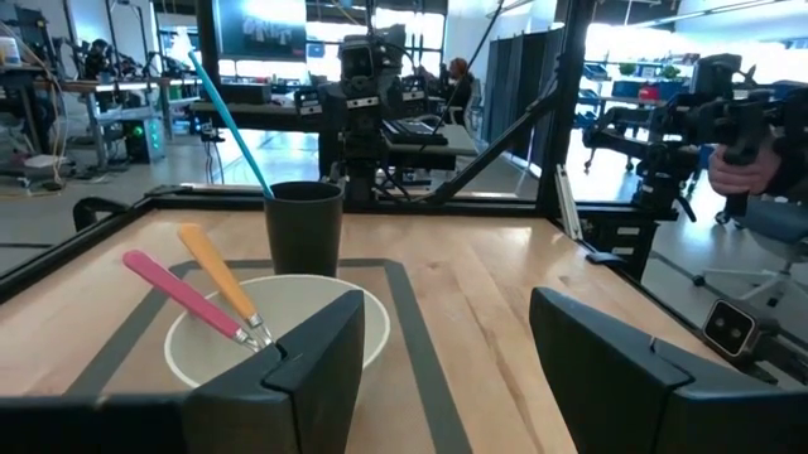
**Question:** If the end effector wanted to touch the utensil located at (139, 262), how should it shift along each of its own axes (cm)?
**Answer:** Left by 20.3 cm; down by 6.5 cm; forward by 16.8 cm

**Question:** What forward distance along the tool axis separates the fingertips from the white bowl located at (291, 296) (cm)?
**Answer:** ~21.6 cm

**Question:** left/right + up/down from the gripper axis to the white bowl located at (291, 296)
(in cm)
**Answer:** Left by 11.2 cm; down by 11.9 cm

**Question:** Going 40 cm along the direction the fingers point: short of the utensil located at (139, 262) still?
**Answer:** No

